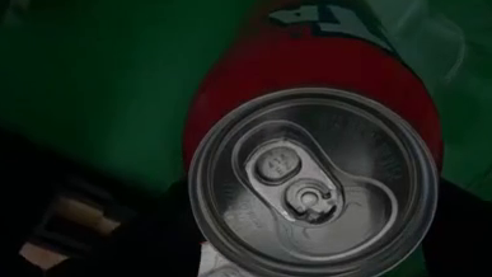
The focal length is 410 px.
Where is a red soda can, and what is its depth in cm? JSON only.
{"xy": [314, 142], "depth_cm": 8.5}
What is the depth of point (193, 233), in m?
0.095
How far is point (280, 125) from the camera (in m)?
0.084
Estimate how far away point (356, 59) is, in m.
0.087
